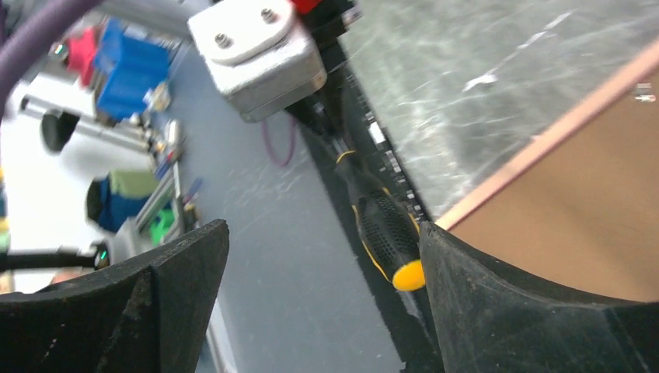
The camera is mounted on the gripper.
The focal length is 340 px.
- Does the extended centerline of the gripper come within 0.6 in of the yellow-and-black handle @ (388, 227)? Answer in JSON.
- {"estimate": false}
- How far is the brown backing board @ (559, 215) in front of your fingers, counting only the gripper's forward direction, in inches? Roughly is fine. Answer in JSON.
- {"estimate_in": 4}
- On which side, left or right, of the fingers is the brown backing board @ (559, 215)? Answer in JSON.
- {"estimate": "right"}
